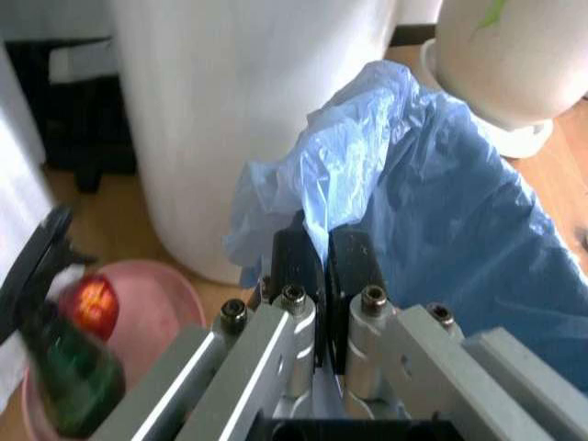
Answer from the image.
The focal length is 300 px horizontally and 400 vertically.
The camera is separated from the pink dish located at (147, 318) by 436 mm.
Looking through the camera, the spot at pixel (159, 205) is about 446 mm away.
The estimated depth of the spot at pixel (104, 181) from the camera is 535 mm.
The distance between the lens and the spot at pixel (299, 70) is 282 mm.
